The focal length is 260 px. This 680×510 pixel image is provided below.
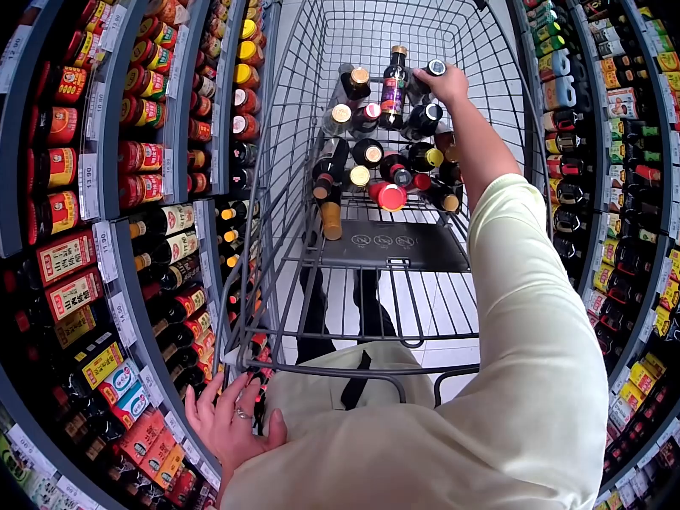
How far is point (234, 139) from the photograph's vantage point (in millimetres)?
791

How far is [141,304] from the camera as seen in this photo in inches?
14.61

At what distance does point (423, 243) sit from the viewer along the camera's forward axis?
0.468m

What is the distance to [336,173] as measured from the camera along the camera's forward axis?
1.757 feet

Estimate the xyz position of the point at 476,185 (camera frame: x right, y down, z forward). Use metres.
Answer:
(0.152, -0.077, 0.255)

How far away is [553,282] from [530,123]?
1.260 meters

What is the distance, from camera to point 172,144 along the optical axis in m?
0.451

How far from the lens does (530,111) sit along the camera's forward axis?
2.879 feet

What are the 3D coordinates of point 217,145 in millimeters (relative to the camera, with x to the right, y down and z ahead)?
(-364, -323, 659)

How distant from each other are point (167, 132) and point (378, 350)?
2.363ft

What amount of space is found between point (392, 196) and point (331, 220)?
12.1 centimetres

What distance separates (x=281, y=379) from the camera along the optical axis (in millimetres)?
614

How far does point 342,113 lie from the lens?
1.252 ft

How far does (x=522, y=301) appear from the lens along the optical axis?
0.151 metres

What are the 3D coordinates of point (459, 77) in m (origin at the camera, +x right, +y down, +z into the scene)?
(0.210, -0.312, 0.342)

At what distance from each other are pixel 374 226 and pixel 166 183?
1.498 feet
